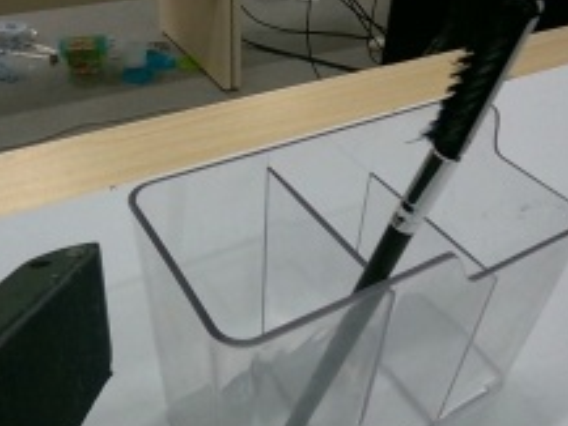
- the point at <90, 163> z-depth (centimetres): 36
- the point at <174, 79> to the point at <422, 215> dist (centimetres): 176
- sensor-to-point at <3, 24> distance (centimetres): 196
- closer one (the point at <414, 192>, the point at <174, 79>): point at <414, 192>
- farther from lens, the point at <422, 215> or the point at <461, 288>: point at <461, 288>
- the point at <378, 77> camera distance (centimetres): 48
